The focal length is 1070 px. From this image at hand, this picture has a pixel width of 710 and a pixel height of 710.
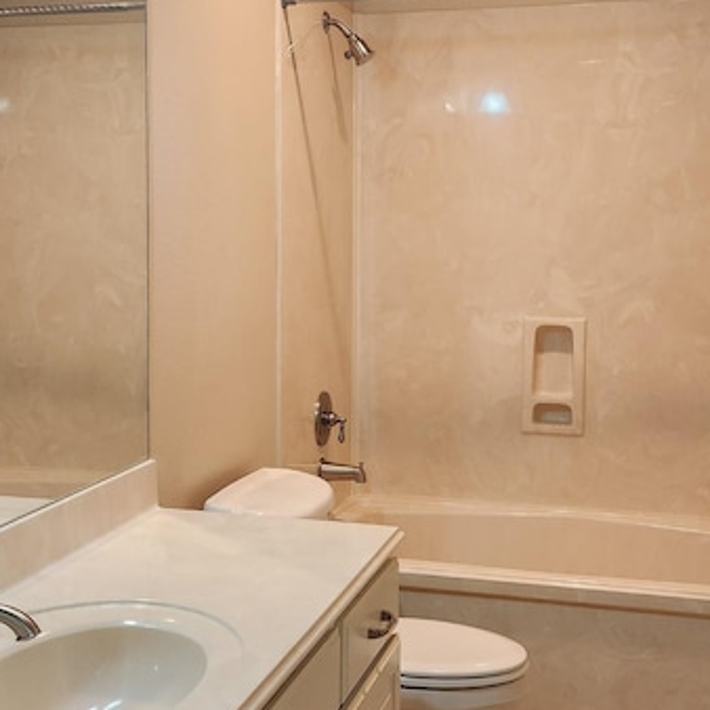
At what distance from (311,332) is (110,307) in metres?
1.26

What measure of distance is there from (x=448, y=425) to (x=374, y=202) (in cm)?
80

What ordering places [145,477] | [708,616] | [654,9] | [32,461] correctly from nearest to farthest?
[32,461], [145,477], [708,616], [654,9]

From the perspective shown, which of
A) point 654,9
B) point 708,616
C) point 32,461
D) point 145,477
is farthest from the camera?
point 654,9

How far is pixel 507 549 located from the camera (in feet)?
11.6

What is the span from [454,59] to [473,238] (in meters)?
0.59

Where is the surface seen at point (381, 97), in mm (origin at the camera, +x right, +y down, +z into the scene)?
(88, -866, 3593)

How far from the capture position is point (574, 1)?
3.40 meters

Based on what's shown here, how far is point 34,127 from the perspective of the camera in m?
1.75

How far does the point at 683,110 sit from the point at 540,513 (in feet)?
4.48

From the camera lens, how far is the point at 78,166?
1862 millimetres

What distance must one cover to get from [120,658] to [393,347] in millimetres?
2236

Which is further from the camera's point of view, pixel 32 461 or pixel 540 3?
pixel 540 3

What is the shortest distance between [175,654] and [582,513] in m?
2.27

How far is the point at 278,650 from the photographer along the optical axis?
1.39m

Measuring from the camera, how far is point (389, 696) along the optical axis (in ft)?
6.64

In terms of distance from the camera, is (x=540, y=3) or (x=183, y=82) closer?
(x=183, y=82)

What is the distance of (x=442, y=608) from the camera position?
9.68 ft

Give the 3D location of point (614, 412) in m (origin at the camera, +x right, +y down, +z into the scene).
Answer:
(0.84, 0.19, 3.49)

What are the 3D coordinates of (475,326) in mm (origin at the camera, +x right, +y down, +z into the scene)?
(403, -95, 3580)

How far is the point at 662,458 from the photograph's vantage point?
345cm

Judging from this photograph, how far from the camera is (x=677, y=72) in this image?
3.35 meters

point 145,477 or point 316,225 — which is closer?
point 145,477
